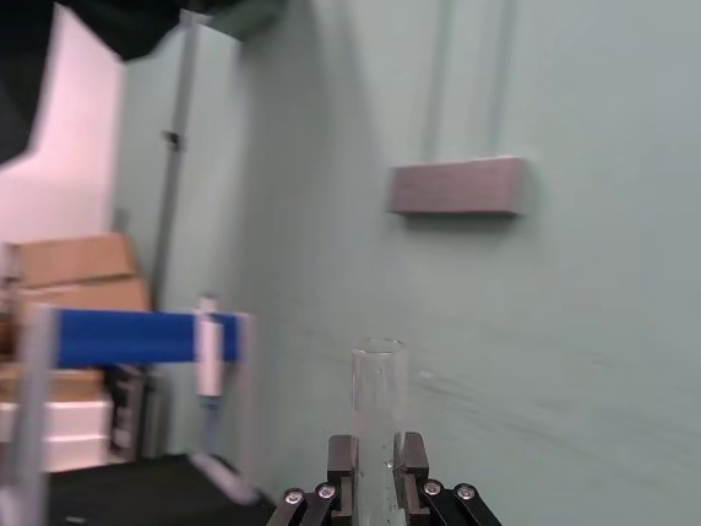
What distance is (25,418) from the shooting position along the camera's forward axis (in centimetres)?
52.5

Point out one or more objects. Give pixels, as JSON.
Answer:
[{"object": "tube", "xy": [379, 395]}]

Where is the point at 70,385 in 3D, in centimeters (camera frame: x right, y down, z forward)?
(-94.6, 41.4, 159.8)

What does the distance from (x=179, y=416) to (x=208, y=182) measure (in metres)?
0.810

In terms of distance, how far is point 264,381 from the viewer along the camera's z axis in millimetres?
1260

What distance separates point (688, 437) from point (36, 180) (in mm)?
2655

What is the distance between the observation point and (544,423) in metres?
0.704

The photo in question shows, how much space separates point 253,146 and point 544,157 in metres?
0.901

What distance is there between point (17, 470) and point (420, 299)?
655mm

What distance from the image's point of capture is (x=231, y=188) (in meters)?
1.493

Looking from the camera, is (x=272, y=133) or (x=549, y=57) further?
(x=272, y=133)

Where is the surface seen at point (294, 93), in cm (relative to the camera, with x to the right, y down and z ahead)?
(-14.7, -44.4, 127.8)

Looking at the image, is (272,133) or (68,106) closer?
(272,133)

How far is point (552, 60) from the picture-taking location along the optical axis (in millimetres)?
757

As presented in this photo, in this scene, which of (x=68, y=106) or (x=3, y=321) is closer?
(x=3, y=321)

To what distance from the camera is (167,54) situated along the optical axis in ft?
6.618

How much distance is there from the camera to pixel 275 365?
1233 millimetres

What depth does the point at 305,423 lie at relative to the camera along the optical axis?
1.118 metres
